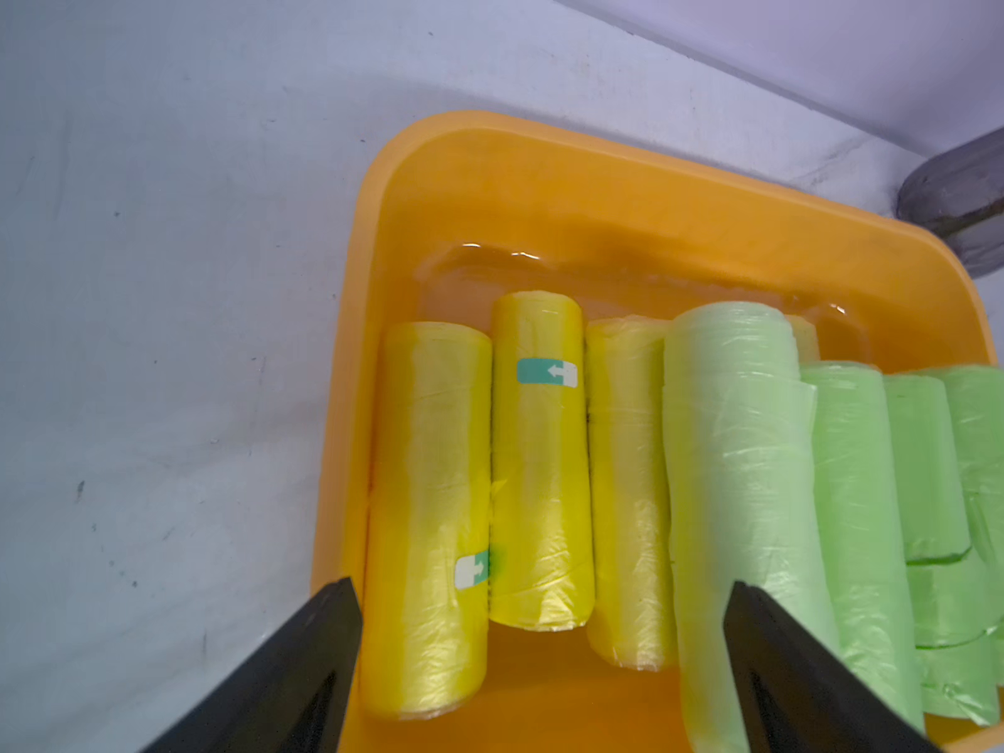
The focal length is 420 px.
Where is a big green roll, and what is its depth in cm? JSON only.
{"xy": [735, 469], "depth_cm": 14.4}
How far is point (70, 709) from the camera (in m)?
0.145
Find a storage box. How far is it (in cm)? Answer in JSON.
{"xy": [617, 209], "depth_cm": 21.3}
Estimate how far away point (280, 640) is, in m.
0.074
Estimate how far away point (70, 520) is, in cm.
15.6
